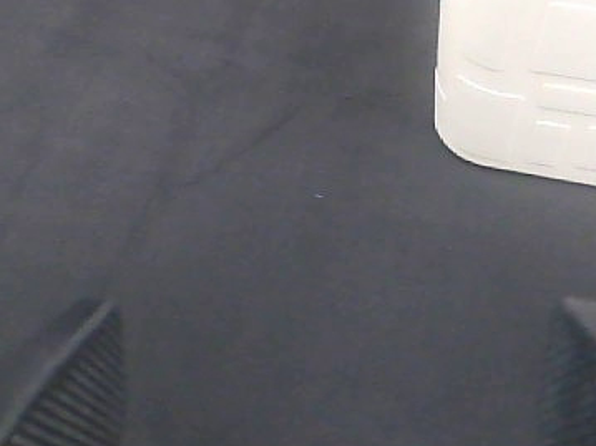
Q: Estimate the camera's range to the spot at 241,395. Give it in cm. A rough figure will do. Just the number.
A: 39
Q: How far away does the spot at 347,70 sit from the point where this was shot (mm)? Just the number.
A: 499
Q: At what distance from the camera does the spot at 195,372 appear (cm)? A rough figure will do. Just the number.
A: 39
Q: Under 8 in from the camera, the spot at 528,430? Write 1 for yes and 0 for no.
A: 0
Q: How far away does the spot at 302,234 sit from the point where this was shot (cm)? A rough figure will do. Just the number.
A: 43
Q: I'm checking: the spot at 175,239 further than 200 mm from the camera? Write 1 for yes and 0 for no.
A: 1
